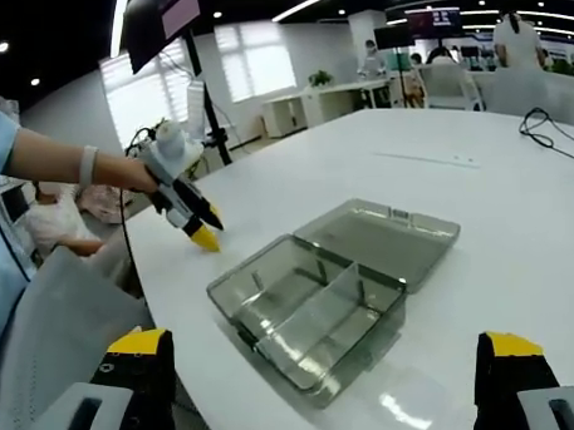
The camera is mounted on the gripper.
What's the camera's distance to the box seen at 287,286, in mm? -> 298 millimetres
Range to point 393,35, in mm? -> 2780 millimetres
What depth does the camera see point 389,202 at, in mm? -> 393 millimetres
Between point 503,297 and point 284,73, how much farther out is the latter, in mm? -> 4867 millimetres
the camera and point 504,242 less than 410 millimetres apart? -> yes
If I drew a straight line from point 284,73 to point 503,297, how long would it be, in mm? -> 5759 millimetres
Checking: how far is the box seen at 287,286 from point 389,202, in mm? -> 213 millimetres
